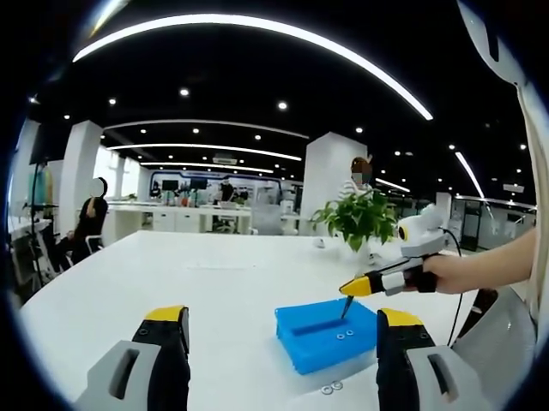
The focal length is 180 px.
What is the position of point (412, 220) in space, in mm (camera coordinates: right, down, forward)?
(198, -5, 230)

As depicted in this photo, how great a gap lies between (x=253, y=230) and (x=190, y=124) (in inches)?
126.73

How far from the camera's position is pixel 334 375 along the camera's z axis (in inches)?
7.24

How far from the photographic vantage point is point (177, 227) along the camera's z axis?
229.9 cm

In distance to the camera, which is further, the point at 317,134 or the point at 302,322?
the point at 317,134

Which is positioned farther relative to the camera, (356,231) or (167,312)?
(356,231)

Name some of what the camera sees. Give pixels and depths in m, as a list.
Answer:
- container [322, 342]: 0.260 m
- potted plant [358, 217]: 0.666 m

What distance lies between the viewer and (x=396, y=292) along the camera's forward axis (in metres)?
0.22

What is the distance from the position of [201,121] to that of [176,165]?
229.8 centimetres

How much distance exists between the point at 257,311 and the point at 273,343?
0.345ft

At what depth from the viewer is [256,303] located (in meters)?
0.38

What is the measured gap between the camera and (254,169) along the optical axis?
197.66 inches

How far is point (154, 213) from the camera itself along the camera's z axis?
2.16 meters

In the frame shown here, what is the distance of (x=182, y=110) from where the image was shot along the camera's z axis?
2.60m

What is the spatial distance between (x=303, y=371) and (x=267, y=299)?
233 mm

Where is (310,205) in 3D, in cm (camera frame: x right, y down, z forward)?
(51.2, -34.7, 353.6)

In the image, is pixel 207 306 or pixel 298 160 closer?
pixel 207 306

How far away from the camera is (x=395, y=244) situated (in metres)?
1.29
